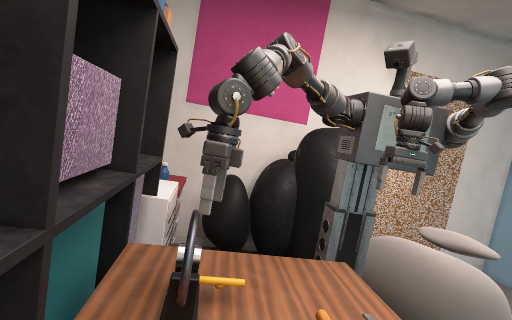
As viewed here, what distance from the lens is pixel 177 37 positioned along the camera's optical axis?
2.35 meters

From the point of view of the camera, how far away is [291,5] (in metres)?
2.47

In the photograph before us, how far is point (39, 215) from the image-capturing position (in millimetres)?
371

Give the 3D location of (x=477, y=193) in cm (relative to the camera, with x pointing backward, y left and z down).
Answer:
(-308.8, -257.2, 38.9)

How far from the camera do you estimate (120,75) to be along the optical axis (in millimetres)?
774

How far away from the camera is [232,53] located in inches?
96.00

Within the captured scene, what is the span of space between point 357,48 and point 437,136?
1.92 m

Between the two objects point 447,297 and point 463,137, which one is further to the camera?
point 447,297

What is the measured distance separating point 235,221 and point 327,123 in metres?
1.42

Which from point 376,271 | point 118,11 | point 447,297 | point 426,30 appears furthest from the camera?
point 426,30

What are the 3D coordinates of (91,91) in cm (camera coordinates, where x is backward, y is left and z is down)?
(-57.5, 35.5, -14.8)

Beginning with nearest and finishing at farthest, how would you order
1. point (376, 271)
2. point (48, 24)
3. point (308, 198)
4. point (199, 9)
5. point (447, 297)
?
point (48, 24) → point (447, 297) → point (376, 271) → point (308, 198) → point (199, 9)

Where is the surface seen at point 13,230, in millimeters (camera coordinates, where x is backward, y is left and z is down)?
(-359, 327, 95)

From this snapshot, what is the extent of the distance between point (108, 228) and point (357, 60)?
2.64 meters

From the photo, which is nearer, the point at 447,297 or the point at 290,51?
the point at 290,51

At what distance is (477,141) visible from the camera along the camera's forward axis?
9.841 ft

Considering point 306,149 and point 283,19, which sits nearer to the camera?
point 306,149

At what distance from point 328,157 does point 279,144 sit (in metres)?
0.72

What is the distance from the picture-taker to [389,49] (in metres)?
1.01

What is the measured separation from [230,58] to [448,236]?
7.310 ft

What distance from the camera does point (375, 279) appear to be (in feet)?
5.12

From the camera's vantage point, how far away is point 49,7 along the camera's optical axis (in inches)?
13.46

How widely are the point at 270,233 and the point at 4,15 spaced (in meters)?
2.08
